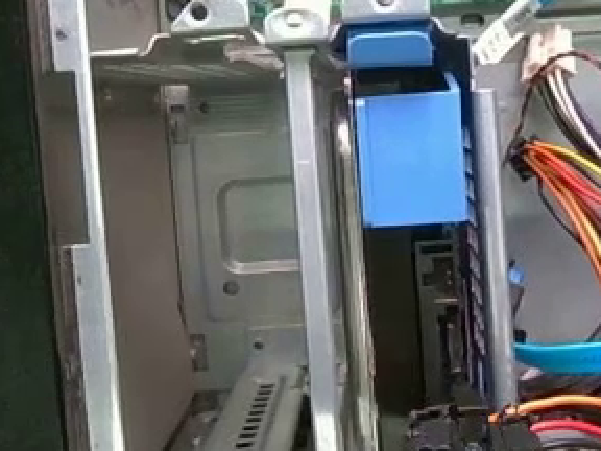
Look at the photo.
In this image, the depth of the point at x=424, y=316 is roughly 0.17 meters.
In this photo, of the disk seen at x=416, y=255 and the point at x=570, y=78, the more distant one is the point at x=570, y=78.
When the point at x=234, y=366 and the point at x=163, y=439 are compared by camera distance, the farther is the point at x=234, y=366.
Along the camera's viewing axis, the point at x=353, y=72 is 0.16 meters out.
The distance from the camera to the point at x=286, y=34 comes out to 0.16 meters.
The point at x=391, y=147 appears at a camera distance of 0.16 meters.
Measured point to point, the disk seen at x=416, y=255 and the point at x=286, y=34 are 0.05 meters apart.
